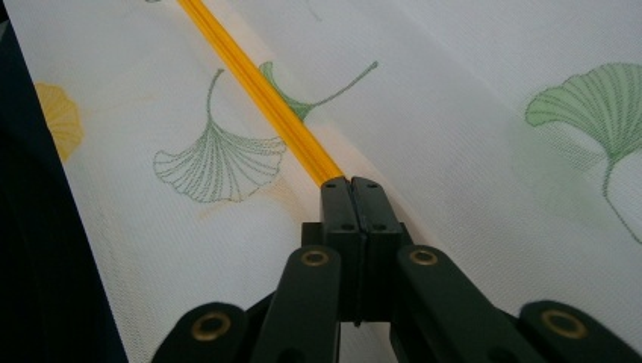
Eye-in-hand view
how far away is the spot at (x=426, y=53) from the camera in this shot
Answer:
140 mm
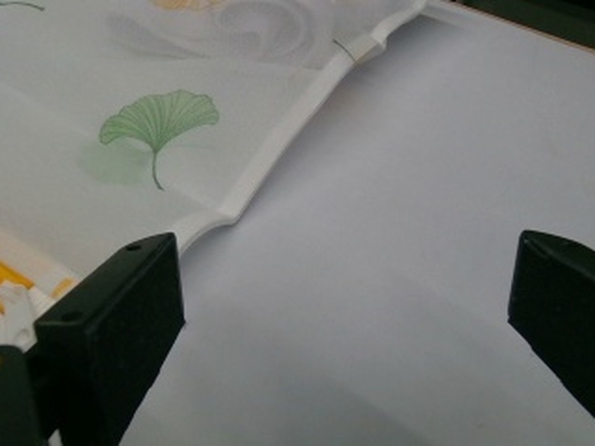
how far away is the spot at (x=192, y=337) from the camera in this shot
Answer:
141 mm
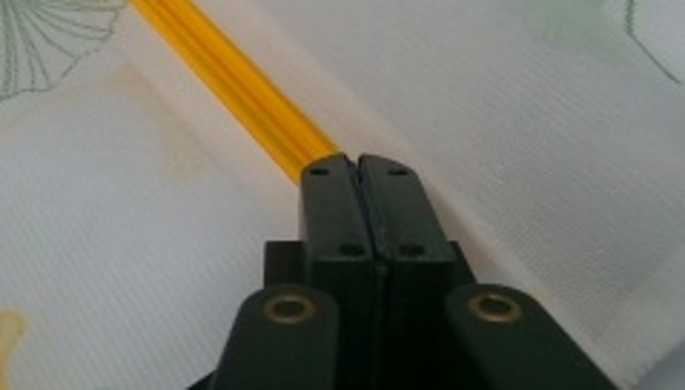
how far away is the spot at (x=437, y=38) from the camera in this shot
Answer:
136 mm
